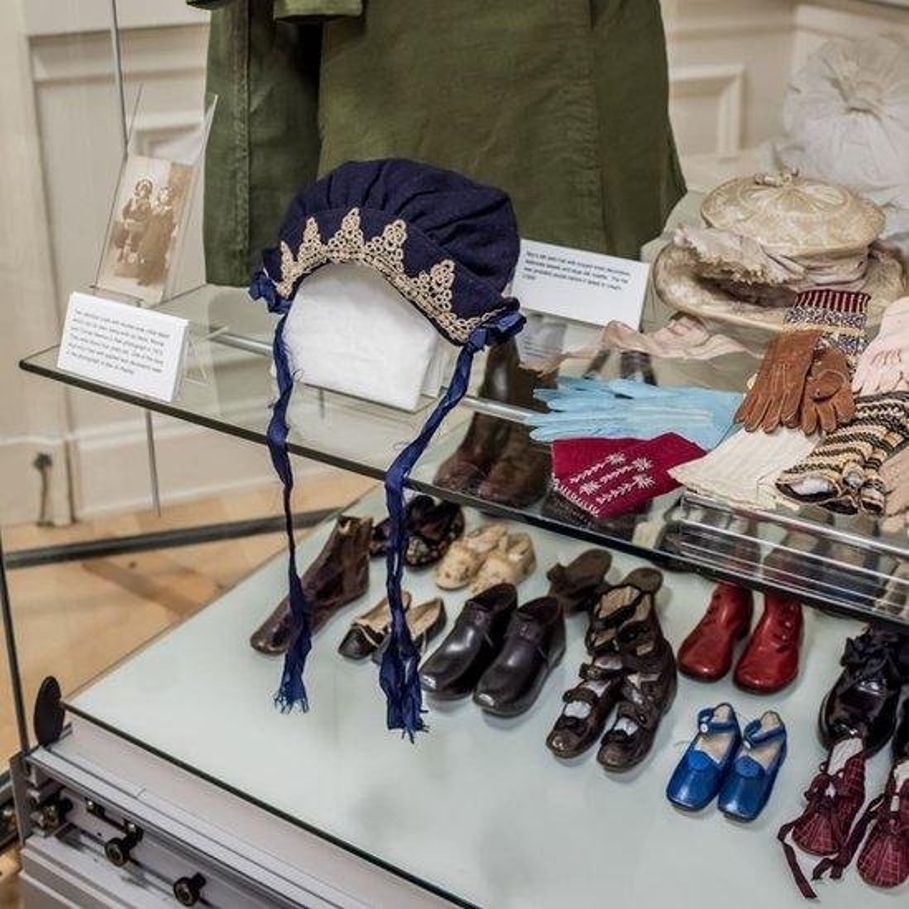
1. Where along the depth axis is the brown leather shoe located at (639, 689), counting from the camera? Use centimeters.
208.3 centimeters
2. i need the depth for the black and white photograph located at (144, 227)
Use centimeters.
202.5 centimeters
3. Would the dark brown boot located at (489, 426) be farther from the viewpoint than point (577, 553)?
no
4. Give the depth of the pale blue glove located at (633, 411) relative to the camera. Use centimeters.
175.8 centimeters
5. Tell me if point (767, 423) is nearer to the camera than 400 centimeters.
yes
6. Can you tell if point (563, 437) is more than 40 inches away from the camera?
yes
